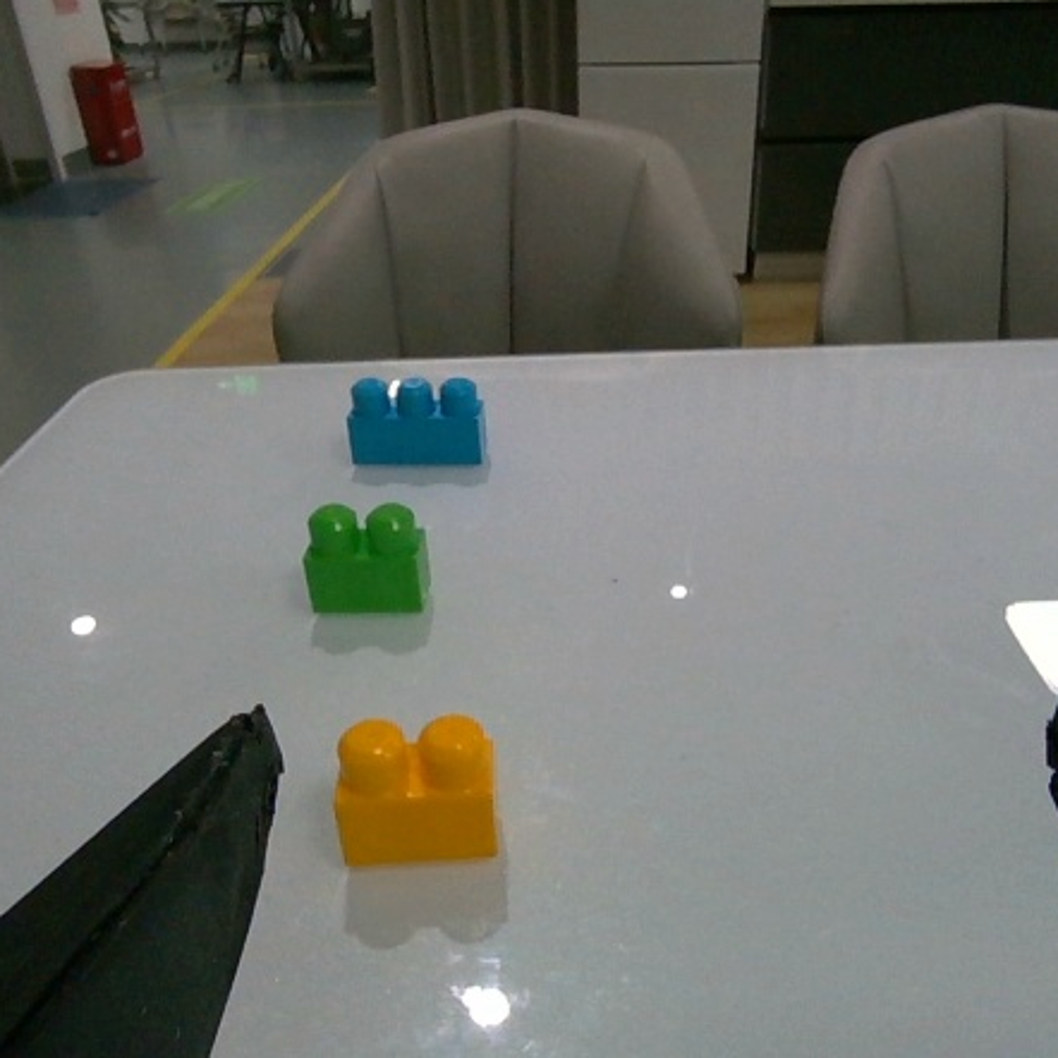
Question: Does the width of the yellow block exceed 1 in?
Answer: Yep

